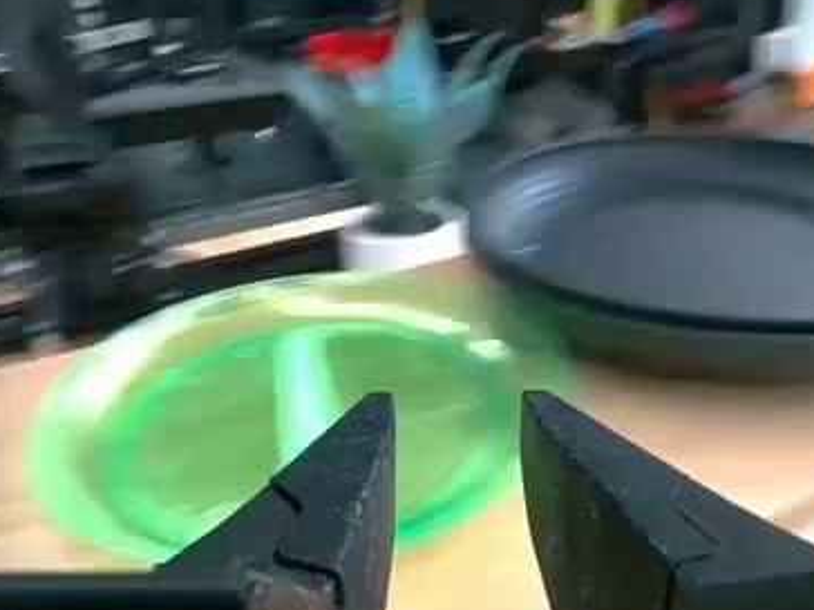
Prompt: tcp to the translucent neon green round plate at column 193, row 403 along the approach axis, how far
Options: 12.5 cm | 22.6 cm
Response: 12.5 cm

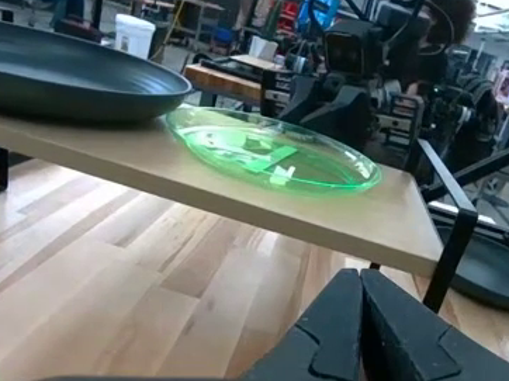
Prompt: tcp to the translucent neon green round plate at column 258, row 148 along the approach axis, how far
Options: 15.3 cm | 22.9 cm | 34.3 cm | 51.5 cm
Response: 22.9 cm

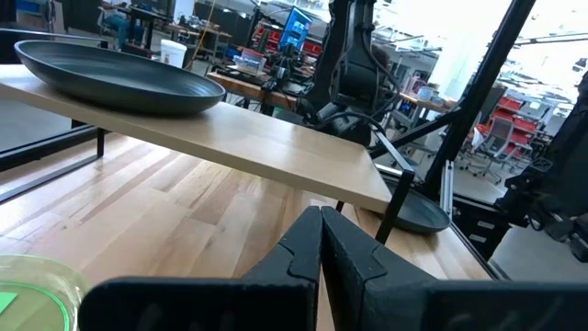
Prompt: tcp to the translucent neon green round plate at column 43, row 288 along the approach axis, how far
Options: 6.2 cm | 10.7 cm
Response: 10.7 cm

